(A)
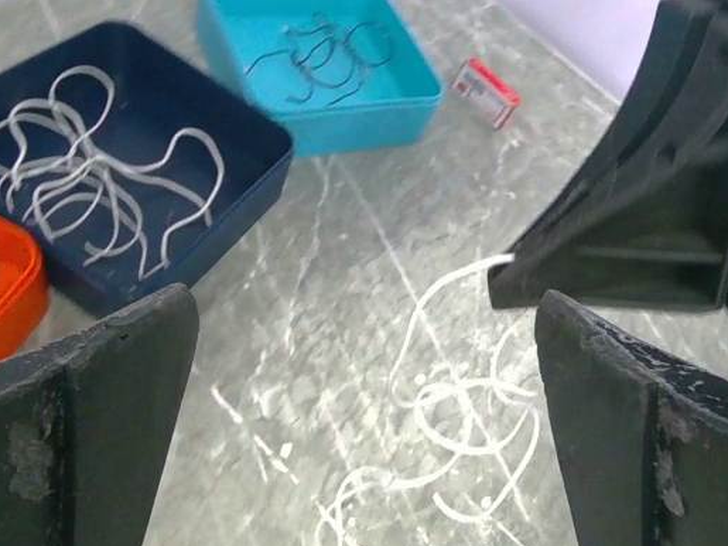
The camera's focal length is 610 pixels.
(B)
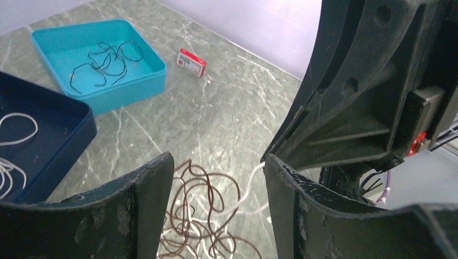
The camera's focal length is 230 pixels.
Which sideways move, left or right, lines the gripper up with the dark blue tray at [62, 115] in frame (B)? left
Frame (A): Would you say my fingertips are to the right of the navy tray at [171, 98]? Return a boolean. true
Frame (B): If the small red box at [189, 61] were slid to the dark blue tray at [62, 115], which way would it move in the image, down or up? down
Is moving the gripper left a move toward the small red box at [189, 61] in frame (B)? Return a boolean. true
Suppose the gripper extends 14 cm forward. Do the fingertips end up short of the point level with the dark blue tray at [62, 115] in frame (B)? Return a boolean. true
